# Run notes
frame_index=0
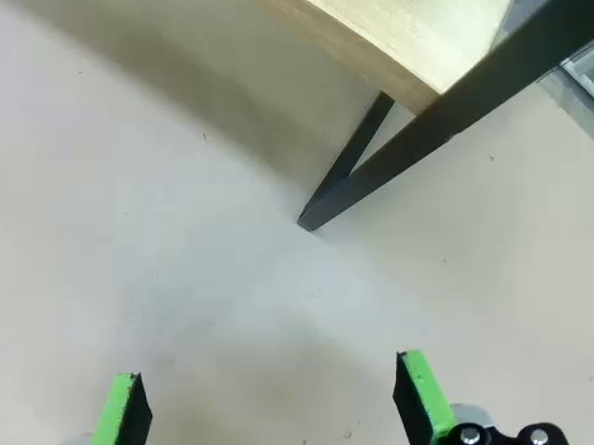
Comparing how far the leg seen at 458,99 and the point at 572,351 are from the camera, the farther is the point at 572,351.
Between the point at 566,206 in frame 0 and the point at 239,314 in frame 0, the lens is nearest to the point at 239,314 in frame 0.
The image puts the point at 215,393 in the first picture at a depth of 0.240 m.
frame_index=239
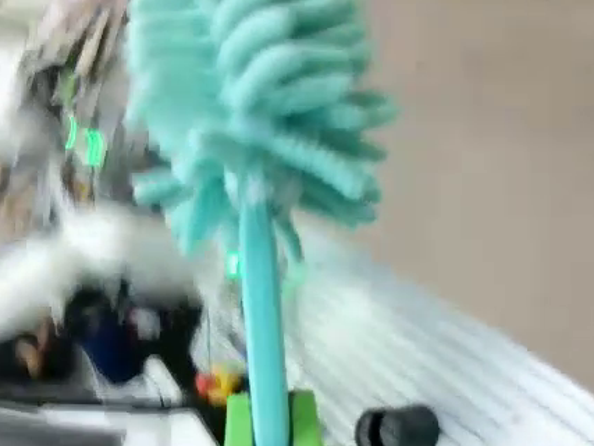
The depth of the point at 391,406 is 0.748 m.
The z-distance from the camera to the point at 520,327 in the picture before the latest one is 0.289 m.
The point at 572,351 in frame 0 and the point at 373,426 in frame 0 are 0.171 m apart.
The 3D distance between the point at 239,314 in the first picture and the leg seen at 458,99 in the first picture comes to 0.180 m.
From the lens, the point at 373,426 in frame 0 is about 0.256 m away.
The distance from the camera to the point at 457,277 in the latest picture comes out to 0.545 m.
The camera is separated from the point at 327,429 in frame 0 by 0.250 m.
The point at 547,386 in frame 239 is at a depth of 0.557 m.
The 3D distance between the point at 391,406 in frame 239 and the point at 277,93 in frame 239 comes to 0.708 m.
